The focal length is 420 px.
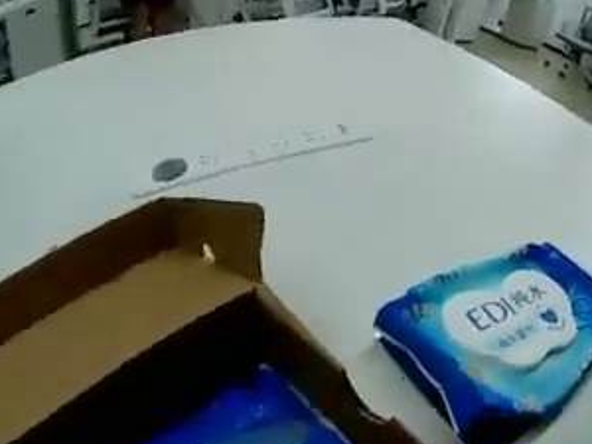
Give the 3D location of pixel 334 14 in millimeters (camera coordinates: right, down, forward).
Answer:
(177, -1450, 2677)

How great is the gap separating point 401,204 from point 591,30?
4448 millimetres

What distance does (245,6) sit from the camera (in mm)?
2607

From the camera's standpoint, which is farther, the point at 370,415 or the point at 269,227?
the point at 269,227

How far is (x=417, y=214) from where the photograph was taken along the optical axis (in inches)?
15.28

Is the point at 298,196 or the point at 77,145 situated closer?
the point at 298,196

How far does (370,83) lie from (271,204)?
1.128 feet

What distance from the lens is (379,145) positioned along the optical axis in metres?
0.485

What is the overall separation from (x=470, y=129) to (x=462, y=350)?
398mm

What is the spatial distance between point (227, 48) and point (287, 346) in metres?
0.714

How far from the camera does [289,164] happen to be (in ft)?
1.467

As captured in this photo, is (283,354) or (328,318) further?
(328,318)

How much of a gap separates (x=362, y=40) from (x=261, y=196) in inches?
23.62

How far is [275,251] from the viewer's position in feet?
1.142

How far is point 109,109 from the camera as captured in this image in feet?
1.883

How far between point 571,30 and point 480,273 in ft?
16.466

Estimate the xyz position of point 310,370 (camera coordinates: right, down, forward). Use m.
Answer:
(0.005, 0.066, 0.182)

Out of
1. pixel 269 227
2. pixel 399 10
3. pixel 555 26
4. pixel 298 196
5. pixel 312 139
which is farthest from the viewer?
pixel 555 26

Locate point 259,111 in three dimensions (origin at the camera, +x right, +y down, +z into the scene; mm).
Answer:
(-54, -146, 545)

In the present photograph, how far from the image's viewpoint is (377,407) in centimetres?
24.0

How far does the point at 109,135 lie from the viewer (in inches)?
20.11

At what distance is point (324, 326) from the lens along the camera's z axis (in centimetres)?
29.0

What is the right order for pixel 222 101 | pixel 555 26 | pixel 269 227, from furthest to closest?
pixel 555 26 → pixel 222 101 → pixel 269 227
